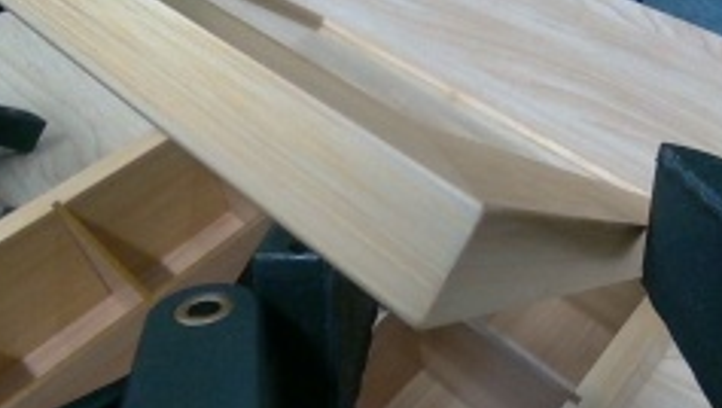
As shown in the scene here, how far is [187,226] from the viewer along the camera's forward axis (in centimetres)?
34.7

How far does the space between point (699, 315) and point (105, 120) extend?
0.416 metres

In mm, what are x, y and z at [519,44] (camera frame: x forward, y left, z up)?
(452, -112, 113)

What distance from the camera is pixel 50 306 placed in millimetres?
314

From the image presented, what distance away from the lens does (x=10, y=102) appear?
0.457 metres

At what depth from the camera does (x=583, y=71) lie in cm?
42.8

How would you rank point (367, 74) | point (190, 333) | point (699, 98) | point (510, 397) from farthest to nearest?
1. point (699, 98)
2. point (367, 74)
3. point (510, 397)
4. point (190, 333)

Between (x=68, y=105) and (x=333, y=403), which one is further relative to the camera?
(x=68, y=105)

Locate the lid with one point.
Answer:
(184, 77)

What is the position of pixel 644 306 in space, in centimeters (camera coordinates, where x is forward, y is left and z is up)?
(22.8, -10.2, -3.7)

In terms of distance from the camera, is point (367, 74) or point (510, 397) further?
point (367, 74)

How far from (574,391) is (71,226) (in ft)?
0.685

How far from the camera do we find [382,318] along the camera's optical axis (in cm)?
24.3

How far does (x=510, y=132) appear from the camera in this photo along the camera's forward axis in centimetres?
29.0

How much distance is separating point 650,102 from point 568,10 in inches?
4.42

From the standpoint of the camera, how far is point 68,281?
0.313 m

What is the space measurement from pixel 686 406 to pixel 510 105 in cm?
20.8

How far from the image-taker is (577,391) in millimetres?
212

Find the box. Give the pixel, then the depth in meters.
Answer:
[35, 306], 0.308 meters
